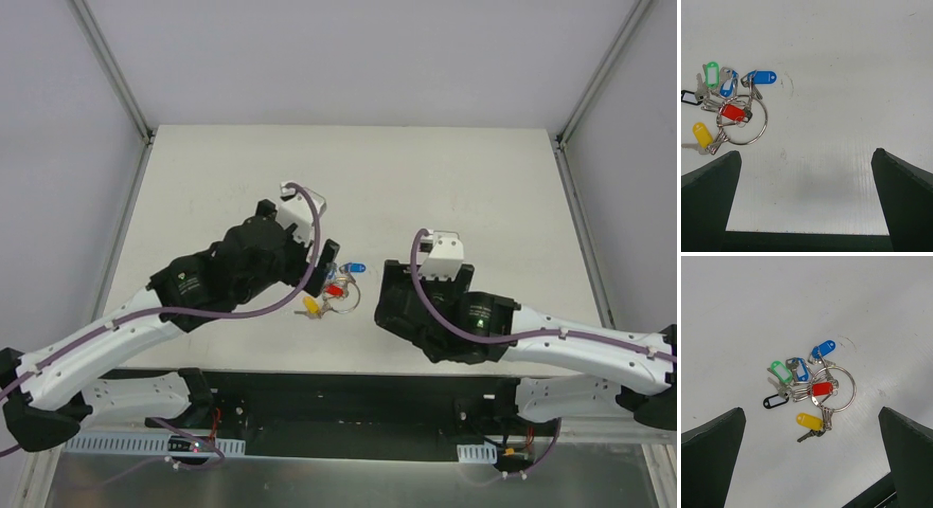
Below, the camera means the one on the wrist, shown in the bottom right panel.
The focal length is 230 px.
**Side offset from my fingertips to the black-tagged key located at (775,401)? I need it in centimetres. Count right as positive.**
-7.3

**Should the jaws be shifted right to match up with the blue-tagged key located at (823,349)? Yes or no?**
Yes

**Still short of the black-tagged key located at (775,401) after the jaws advance 10 cm straight ahead? Yes or no?**
Yes

